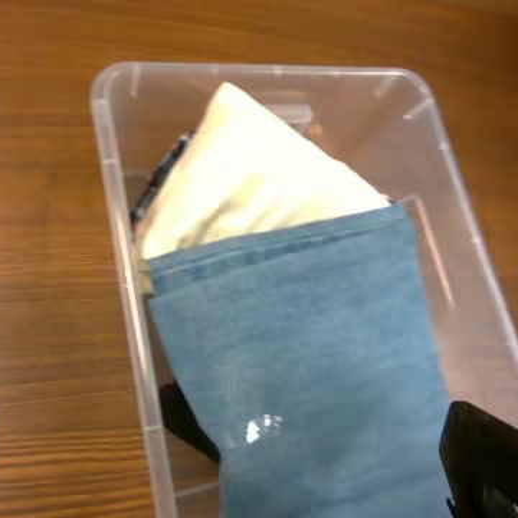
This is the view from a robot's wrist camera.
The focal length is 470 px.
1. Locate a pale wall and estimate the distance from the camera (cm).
I can't see the pale wall here.
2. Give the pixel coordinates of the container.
[248, 71]
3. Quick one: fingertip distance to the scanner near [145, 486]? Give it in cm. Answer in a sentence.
I can't tell, because I don't see any scanner.
